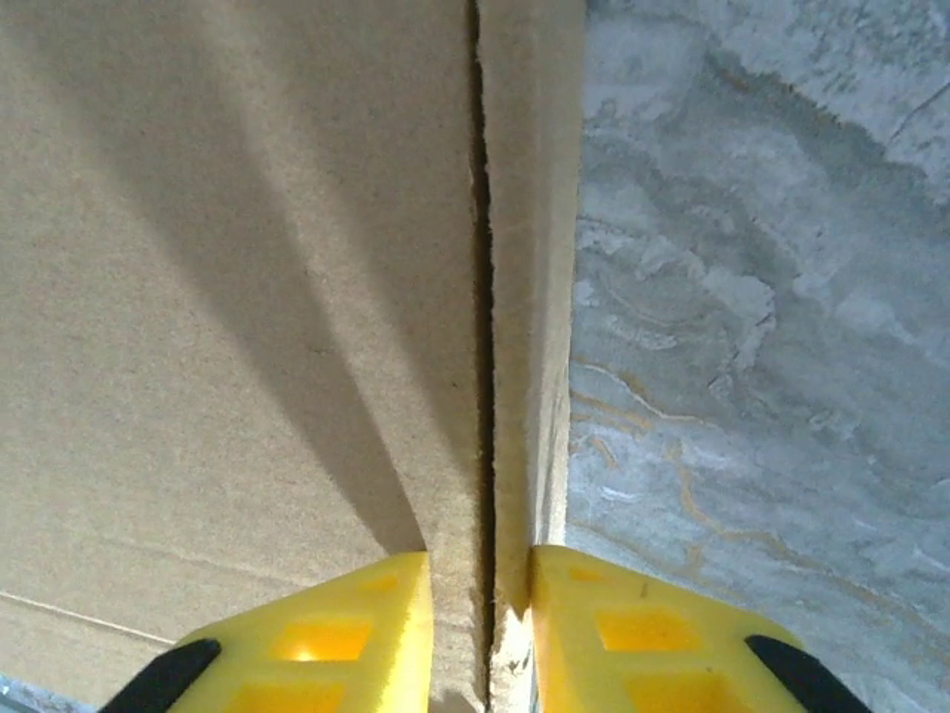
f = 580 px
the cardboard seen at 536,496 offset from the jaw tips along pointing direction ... 0.008m.
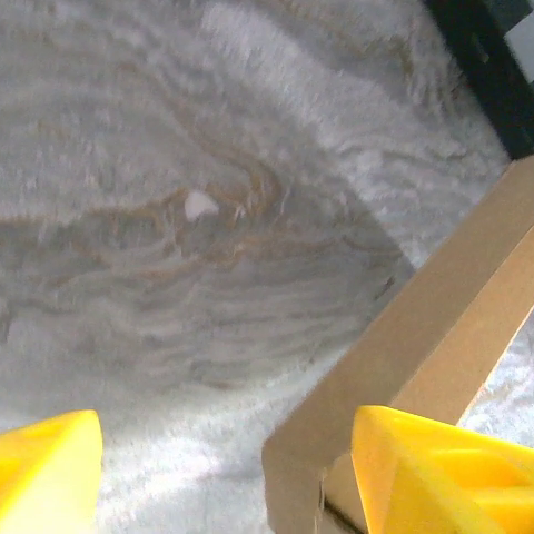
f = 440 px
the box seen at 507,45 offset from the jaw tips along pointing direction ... 0.279m.
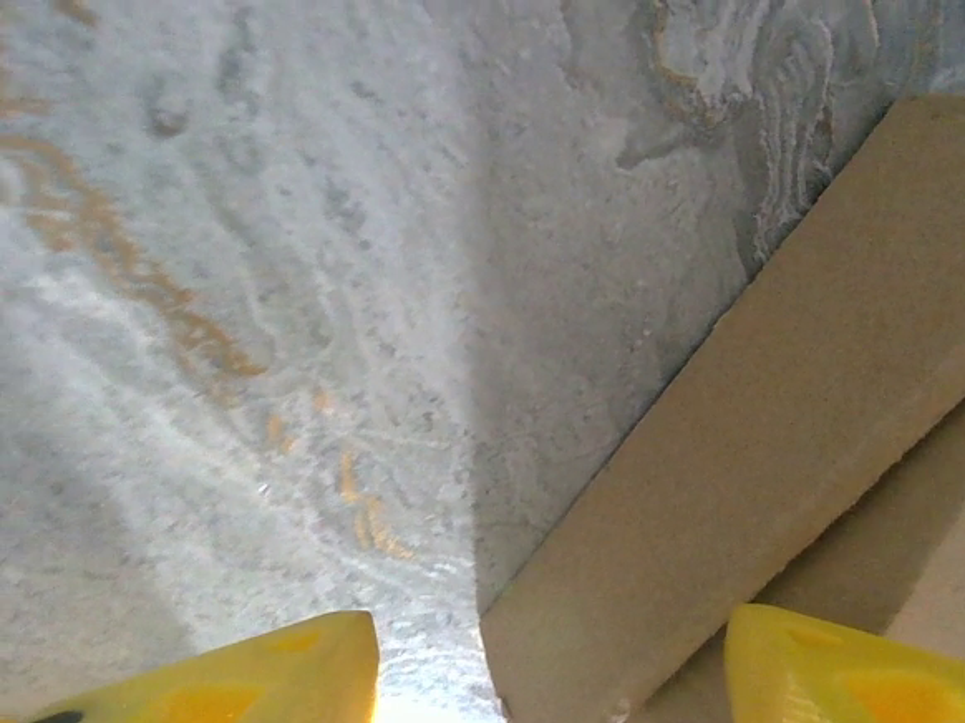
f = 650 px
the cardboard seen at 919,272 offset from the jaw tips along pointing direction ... 0.023m.
